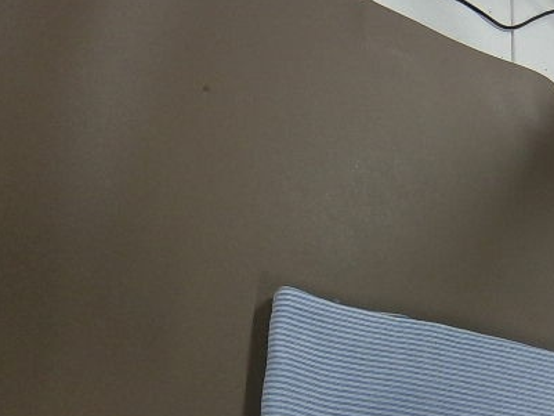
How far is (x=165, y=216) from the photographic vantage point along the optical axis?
29.6 centimetres

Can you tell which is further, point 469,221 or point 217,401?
point 469,221

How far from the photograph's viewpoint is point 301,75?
364 mm

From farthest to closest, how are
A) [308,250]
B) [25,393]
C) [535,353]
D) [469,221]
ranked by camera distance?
[469,221] > [535,353] > [308,250] > [25,393]

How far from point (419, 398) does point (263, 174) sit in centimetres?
13.3

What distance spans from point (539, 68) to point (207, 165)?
454 millimetres

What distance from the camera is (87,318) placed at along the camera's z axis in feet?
0.866

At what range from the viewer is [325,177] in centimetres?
33.9

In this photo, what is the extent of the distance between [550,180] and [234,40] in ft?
0.719

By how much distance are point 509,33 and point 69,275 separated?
1.739ft

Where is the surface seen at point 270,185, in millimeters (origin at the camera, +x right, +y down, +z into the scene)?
(-3, -11, 324)

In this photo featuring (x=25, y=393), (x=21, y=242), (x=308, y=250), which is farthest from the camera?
(x=308, y=250)

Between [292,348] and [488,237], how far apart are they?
0.478 ft

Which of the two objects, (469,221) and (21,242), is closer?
(21,242)

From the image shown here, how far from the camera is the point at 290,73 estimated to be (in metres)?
0.361

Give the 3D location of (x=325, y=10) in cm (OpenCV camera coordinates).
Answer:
(3.0, -12.1, 39.4)

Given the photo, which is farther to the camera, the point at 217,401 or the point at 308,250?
the point at 308,250

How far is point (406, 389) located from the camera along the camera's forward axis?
0.300m

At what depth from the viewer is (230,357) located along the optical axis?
0.914 ft

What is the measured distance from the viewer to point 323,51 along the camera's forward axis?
0.378 meters

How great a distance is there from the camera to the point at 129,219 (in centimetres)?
28.9

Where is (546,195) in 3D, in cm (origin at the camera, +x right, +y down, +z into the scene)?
(17.1, -0.8, 39.8)

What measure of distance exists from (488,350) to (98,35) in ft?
0.832
